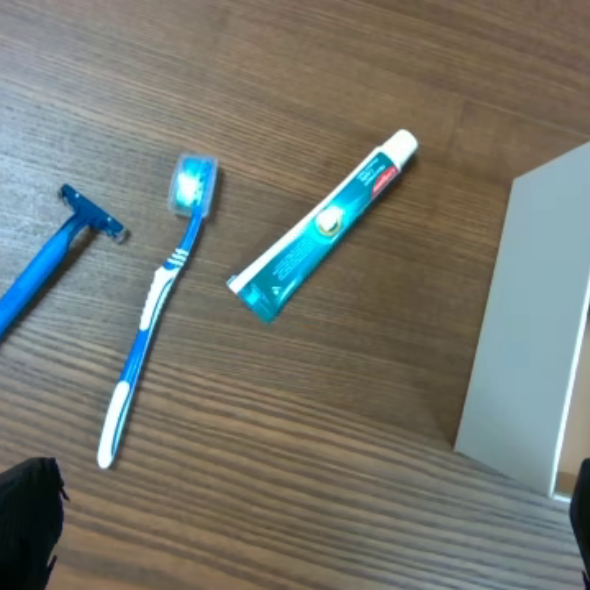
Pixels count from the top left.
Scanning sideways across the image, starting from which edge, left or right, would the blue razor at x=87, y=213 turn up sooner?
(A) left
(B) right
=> (A) left
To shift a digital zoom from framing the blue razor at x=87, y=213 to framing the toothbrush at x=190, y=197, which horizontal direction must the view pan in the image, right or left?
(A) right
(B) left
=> (A) right
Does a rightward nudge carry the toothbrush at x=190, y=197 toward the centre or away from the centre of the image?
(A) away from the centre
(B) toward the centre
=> (B) toward the centre
